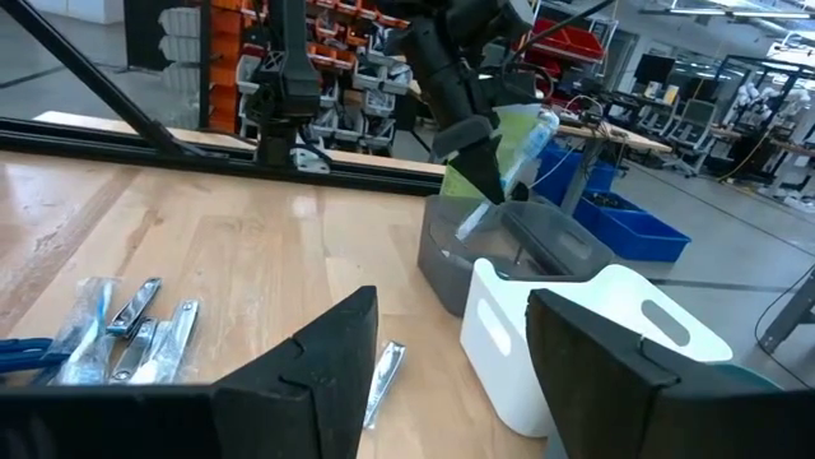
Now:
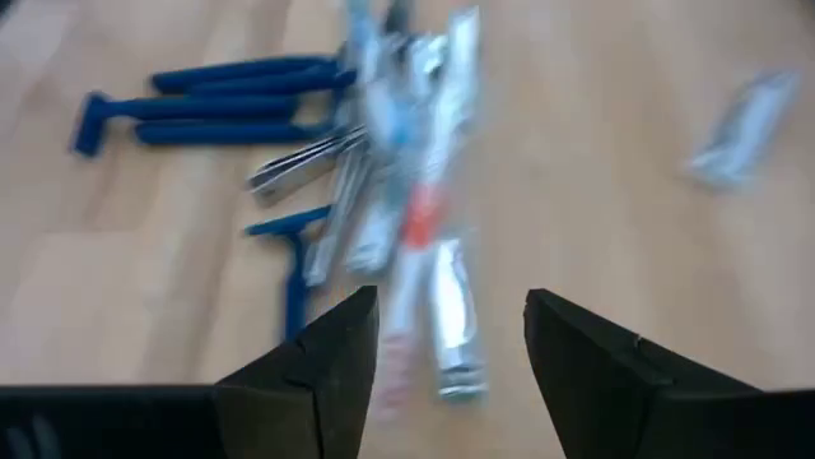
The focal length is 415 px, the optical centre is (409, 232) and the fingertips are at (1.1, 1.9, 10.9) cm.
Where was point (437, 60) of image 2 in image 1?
[153, 340]
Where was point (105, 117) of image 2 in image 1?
out of view
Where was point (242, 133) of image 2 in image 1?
out of view
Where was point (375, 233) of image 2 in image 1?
out of view
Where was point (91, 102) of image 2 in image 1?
out of view
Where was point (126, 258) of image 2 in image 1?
out of view
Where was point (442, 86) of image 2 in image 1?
[150, 360]
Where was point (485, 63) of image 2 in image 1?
[198, 341]
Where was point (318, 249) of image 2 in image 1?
out of view
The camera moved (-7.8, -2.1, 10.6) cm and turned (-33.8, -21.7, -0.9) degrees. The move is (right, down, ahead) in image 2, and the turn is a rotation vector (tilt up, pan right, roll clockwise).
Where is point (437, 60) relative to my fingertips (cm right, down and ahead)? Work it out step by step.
In image 1: (153, 340)
Lens distortion: small
Without the rotation = (153, 340) rotated by (33.8, 21.7, 0.9) degrees = (336, 84)
Parallax in x = 336 - 437 = -101 px
Pixels from centre = 336 - 409 = -73 px
Depth = (focal length * move right - pixels from centre * move ahead) / parallax = (415 * (-7.8) - (-73) * 10.6) / (-101) = (-3237 - (-773.8)) / (-101) = -2463.2 / (-101) = 24.4 cm
Right of the camera = (x - centre x) * depth / focal length = (437 - 409) * 24.4 / 415 = 1.6 cm
Down from the camera = (y - centre y) * depth / focal length = (60 - 232) * 24.4 / 415 = -10.1 cm
From the fingertips = (right, down, depth) - fingertips = (1.6, -10.1, 24.4) - (1.1, 1.9, 10.9) = (0.5, -12.0, 13.5) cm
Would the fingertips close on that exact spot? no
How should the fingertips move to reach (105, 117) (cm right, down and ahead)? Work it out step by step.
In image 1: out of view, so can't triangulate
Depth ~ 21.8 cm
Right of the camera ~ -16.2 cm
Down from the camera ~ -6.1 cm
From the fingertips = (right, down, depth) - fingertips = (-16.2, -6.1, 21.8) - (1.1, 1.9, 10.9) = (-17.3, -8.0, 10.9) cm
Would the fingertips close on that exact spot? no
